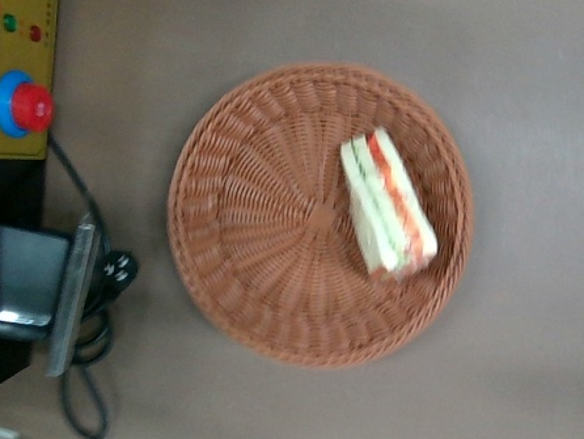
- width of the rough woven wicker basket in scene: 11.3 in
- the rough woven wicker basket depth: 20.7 in
